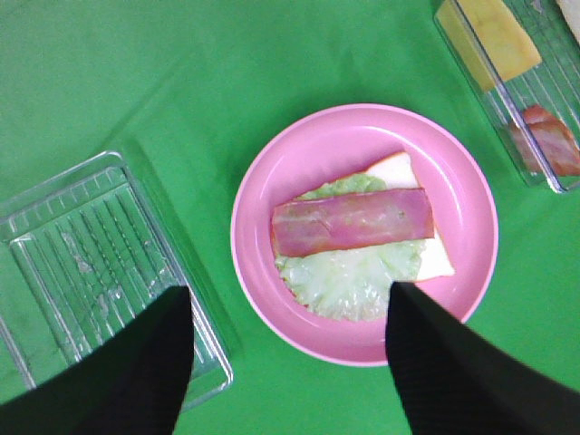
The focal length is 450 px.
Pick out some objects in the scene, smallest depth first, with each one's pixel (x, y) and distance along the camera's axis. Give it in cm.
1. yellow cheese block: [511, 52], 31.6 cm
2. ham slice: [557, 142], 32.2 cm
3. ham slice: [348, 221], 34.9 cm
4. white bread slice: [395, 169], 35.8 cm
5. pink plate: [319, 148], 36.9 cm
6. clear plastic container: [84, 250], 37.4 cm
7. clear plastic container: [553, 84], 38.7 cm

